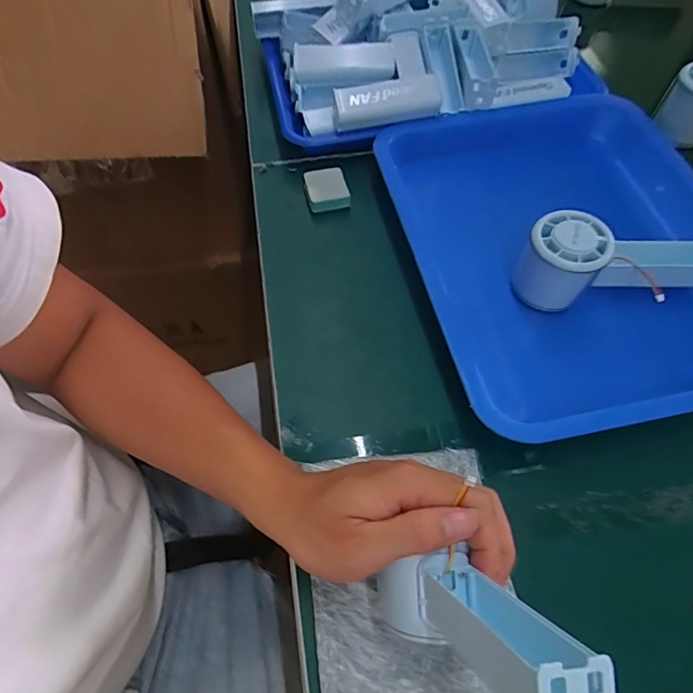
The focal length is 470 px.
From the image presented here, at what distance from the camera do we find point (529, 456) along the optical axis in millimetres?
343

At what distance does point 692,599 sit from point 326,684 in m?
0.230

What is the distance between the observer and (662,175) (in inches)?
19.04

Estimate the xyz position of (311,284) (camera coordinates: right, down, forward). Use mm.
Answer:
(-34, -54, 430)

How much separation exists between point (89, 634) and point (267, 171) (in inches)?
17.26

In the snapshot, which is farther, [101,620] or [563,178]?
[563,178]

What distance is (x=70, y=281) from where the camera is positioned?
0.342 meters

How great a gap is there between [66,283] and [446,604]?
0.327 meters

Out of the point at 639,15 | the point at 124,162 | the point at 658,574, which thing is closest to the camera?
the point at 658,574

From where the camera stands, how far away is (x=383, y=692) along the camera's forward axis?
0.826ft

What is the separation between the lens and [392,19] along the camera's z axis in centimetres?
56.8

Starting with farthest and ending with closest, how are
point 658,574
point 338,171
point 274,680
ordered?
point 338,171, point 274,680, point 658,574

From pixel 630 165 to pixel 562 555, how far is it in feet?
1.264

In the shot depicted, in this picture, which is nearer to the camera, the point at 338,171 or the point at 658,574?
the point at 658,574

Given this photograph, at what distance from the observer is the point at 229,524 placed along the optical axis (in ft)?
1.552

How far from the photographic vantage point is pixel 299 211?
1.598ft

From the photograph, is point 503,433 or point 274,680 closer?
point 503,433

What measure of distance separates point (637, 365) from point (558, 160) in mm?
237

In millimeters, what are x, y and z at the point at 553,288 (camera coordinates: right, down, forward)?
(160, -43, 386)

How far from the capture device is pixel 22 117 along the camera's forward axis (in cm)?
51.1

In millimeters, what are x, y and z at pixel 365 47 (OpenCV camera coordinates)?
(18, -321, 540)

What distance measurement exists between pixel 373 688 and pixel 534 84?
59.1 centimetres

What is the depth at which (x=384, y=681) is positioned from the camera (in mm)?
257
